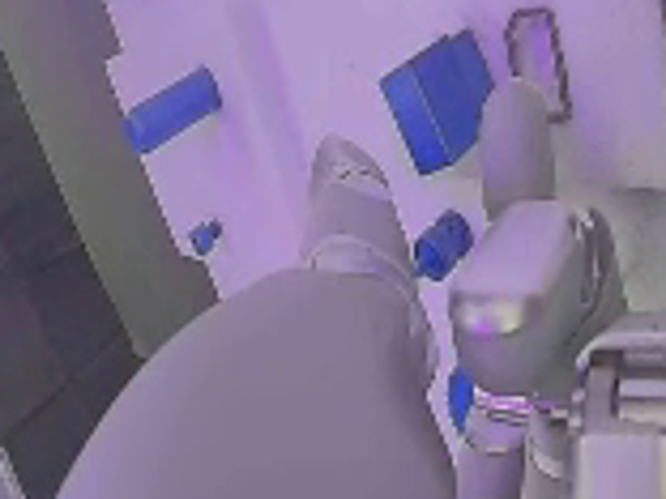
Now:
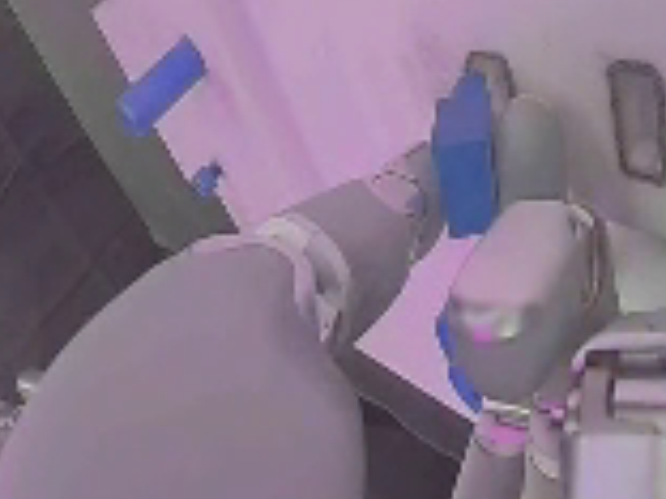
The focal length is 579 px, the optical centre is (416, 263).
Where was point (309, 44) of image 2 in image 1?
[334, 63]
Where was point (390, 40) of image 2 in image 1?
[425, 30]
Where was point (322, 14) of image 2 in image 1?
[352, 23]
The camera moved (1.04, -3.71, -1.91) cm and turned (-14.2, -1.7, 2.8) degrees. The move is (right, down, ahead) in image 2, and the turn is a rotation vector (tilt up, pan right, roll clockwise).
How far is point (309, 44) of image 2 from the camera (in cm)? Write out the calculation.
Same point in image 1: (334, 63)
Lens distortion: too large to triangulate
Depth by eye ≈ 18.9 cm
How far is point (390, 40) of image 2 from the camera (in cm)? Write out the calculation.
Same point in image 1: (425, 30)
Lens distortion: too large to triangulate
Depth by eye ≈ 15.3 cm
